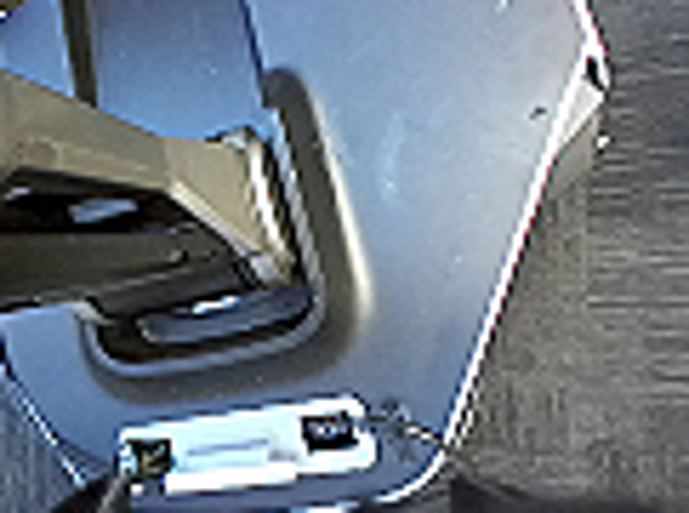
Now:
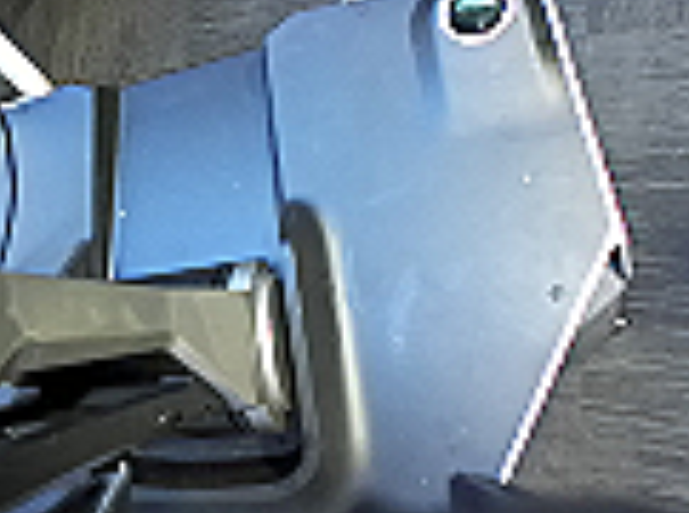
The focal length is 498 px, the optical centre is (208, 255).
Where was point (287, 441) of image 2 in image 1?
[294, 305]
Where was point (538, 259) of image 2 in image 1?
[517, 84]
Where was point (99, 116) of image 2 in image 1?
[69, 24]
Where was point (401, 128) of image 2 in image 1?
out of view
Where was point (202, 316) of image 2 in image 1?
[197, 160]
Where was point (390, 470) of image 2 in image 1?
[392, 307]
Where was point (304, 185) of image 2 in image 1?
[283, 54]
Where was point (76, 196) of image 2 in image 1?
hidden
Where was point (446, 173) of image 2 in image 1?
[422, 15]
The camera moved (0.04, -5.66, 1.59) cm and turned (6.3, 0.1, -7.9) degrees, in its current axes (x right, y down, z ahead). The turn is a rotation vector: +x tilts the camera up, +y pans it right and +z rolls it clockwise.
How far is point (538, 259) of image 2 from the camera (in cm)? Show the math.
Match in image 1: (517, 84)
Lens distortion: small
With the camera's turn undone = (517, 84) rotated by (-6.3, -0.1, 7.9) degrees = (524, 185)
Shift in y = 185 - 259 = -74 px
Pixels from centre = 185 - 255 = -70 px
Depth = (focal length * move down - pixels from centre * move ahead) / shift = (498 * (-5.66) - (-70) * 1.59) / (-74) = (-2818.68 - (-111.3)) / (-74) = -2707.38 / (-74) = 36.6 cm
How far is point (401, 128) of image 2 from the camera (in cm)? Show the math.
Match in image 1: out of view, so can't triangulate
Estimated depth ≈ 42.0 cm
